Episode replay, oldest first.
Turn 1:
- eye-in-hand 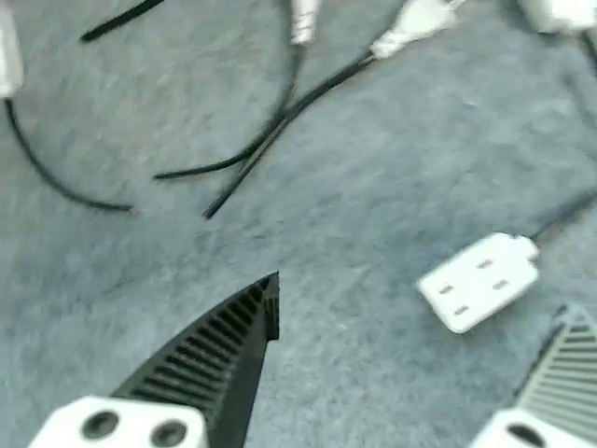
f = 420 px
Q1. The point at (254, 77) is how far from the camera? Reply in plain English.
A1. The z-distance from the camera to the point at (254, 77) is 245 mm.

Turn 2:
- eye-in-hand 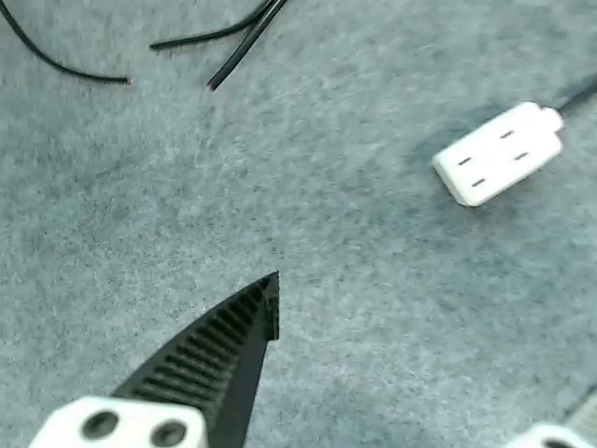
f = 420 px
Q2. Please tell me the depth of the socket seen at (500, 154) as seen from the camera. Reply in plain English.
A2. The picture puts the socket seen at (500, 154) at a depth of 191 mm.

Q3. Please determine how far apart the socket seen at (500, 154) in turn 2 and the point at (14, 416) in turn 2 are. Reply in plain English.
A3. The 3D distance between the socket seen at (500, 154) in turn 2 and the point at (14, 416) in turn 2 comes to 336 mm.

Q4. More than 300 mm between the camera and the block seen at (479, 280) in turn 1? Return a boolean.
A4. false

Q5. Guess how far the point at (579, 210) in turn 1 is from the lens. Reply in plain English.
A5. Looking through the camera, the point at (579, 210) in turn 1 is about 209 mm away.

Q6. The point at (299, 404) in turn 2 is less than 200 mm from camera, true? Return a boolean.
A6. false

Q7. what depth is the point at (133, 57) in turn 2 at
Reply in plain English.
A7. The point at (133, 57) in turn 2 lies at roughly 237 mm from the camera.

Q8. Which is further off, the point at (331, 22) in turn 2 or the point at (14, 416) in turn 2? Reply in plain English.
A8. Of the point at (331, 22) in turn 2 and the point at (14, 416) in turn 2, the one farther from the camera is the point at (14, 416) in turn 2.

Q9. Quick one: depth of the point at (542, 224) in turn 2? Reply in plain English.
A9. The camera's distance to the point at (542, 224) in turn 2 comes out to 209 mm.

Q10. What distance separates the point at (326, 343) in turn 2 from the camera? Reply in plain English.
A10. The camera depth at the point at (326, 343) in turn 2 is 236 mm.

